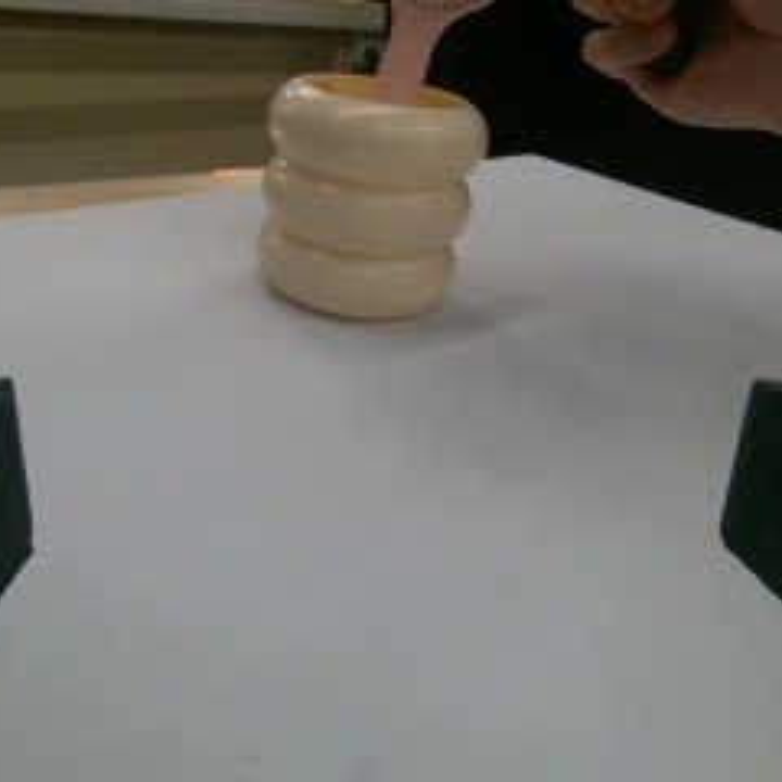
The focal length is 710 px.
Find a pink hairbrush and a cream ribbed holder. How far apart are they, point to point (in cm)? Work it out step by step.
Pink hairbrush: at (418, 40), depth: about 32.2 cm
Cream ribbed holder: at (369, 203), depth: about 31.3 cm
Difference across the image: about 8.1 cm
Depth difference = 32.2 - 31.3 = 0.9 cm
Straight-line distance = sqrt(difference across the image^2 + depth difference^2) = sqrt(8.1^2 + 0.9^2) = 8.1 cm
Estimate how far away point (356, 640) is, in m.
0.184
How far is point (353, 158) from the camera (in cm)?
30.3
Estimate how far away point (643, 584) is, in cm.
21.4
